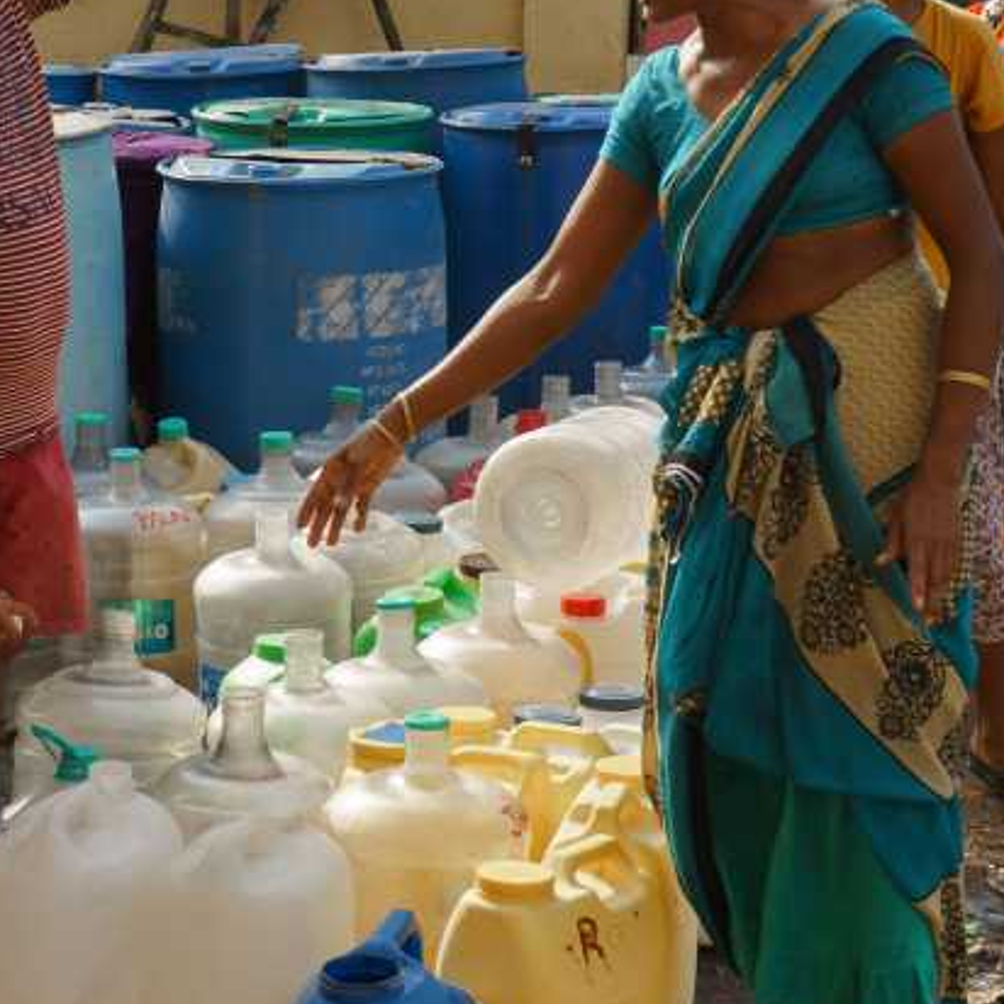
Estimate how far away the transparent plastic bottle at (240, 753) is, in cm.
355.3
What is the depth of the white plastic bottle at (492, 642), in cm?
433.2
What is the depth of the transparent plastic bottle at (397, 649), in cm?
406.6
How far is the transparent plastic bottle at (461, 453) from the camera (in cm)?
596.9
